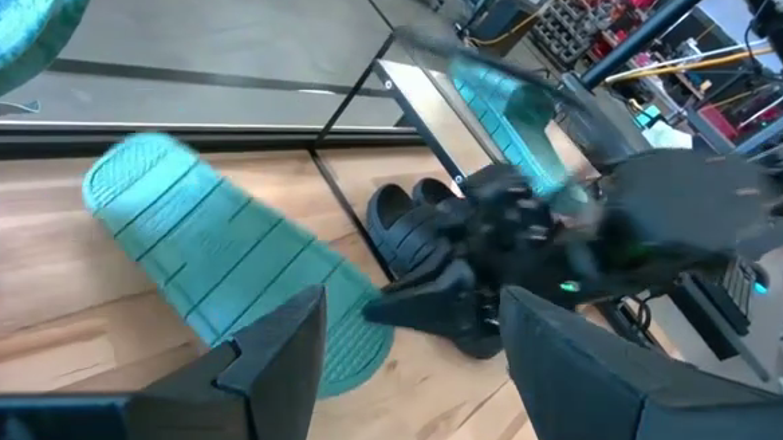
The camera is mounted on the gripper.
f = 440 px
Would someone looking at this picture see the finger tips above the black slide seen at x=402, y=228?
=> No.
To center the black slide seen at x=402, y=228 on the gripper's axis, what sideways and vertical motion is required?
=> Right by 2.0 cm / down by 11.6 cm.
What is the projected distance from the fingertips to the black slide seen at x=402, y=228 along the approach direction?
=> 37.6 cm.
